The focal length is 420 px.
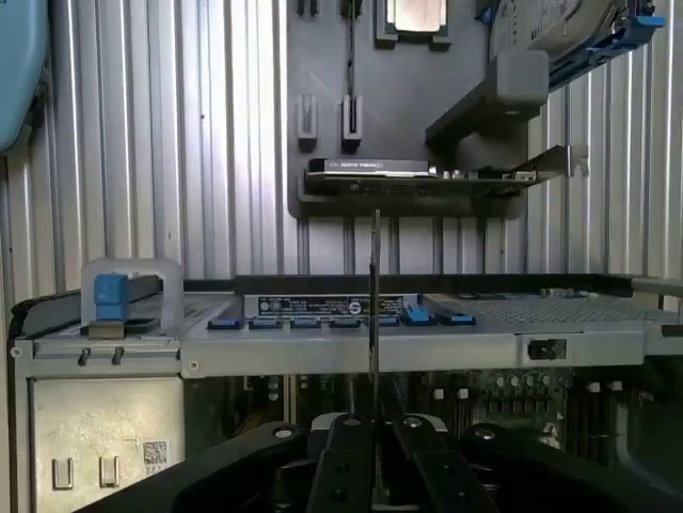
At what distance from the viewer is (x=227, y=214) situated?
0.352 m

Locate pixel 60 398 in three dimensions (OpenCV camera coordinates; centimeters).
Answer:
(-12.5, 6.1, 18.5)

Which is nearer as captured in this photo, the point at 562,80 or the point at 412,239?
the point at 562,80

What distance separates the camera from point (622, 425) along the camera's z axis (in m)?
0.368

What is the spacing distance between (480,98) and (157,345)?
0.715 ft

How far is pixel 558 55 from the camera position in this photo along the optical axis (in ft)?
0.864

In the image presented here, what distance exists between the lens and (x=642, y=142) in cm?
38.9

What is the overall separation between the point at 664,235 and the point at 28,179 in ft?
1.844

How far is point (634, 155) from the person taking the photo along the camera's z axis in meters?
0.389

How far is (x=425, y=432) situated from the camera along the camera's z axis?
10.3 centimetres

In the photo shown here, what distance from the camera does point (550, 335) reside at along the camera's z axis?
0.670ft

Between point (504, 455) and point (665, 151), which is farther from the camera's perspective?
point (665, 151)

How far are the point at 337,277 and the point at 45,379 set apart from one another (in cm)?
21.2

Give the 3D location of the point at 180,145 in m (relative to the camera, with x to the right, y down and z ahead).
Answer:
(-0.132, -0.095, 0.345)

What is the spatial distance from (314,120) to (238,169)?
78 millimetres

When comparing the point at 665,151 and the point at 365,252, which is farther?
the point at 665,151

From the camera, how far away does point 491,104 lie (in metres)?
0.234

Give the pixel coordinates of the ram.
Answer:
[375, 289]
